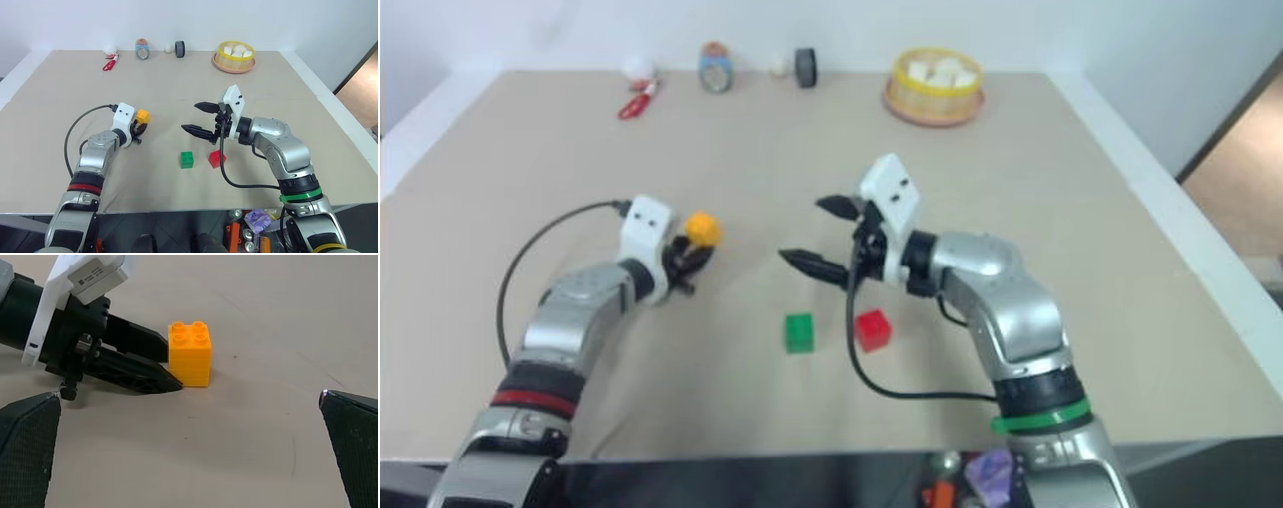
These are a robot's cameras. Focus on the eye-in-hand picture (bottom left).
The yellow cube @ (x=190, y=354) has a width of 3.2 cm.
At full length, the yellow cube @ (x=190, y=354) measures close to 5.0 cm.
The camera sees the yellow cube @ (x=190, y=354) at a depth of 27.5 cm.
